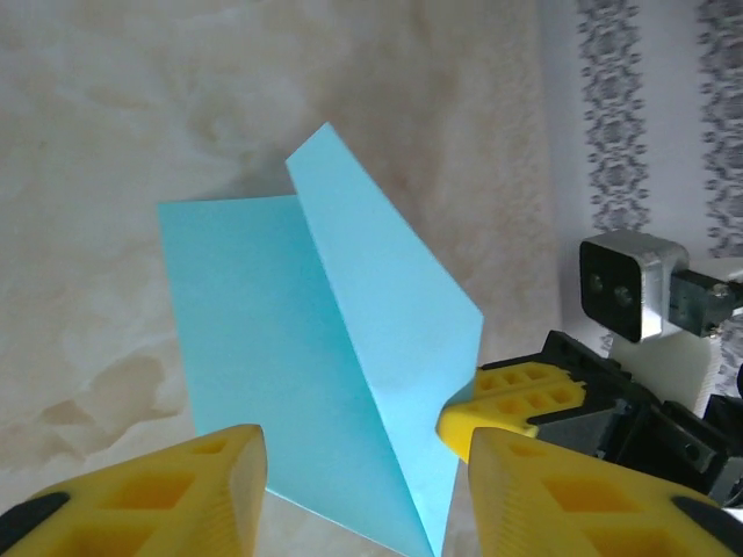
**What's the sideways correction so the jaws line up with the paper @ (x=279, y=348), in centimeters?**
left 3.9 cm

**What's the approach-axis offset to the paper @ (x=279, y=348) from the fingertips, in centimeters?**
approx. 9.8 cm

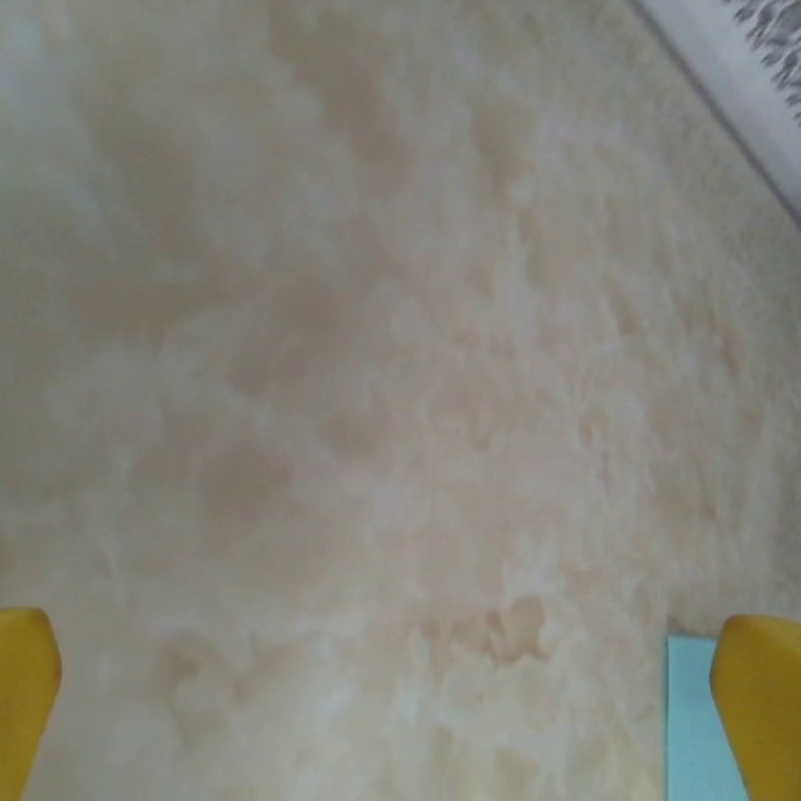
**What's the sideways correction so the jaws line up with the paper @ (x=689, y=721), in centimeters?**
right 16.8 cm

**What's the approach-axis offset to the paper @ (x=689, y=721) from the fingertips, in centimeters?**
approx. 17.7 cm

